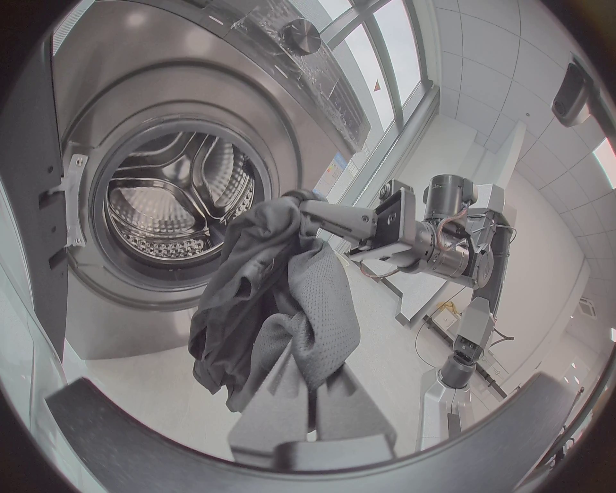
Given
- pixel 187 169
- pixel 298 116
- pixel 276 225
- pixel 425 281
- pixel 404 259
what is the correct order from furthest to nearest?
pixel 425 281
pixel 187 169
pixel 298 116
pixel 404 259
pixel 276 225

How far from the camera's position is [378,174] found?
6.085 feet

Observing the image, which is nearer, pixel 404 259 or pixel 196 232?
pixel 404 259

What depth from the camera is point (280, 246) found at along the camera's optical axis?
5.37 inches

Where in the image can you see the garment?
[276,288]

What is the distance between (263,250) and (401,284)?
272.5 centimetres

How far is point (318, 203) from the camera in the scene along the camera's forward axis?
6.08 inches

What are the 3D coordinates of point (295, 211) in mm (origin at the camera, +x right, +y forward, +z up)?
(-10, 139, 29)

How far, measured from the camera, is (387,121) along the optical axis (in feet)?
5.009

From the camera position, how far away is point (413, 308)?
5.066 ft

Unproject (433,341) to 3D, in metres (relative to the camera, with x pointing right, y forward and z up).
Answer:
(1.605, 1.612, -1.219)

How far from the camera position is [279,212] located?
13.5 centimetres

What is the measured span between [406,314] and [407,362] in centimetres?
63.0

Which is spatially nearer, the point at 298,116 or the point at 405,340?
the point at 298,116

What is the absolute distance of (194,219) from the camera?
51.9 cm

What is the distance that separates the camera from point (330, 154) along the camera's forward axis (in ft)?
1.130

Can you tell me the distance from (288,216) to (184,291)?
0.336 meters

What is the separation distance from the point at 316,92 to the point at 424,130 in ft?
8.687
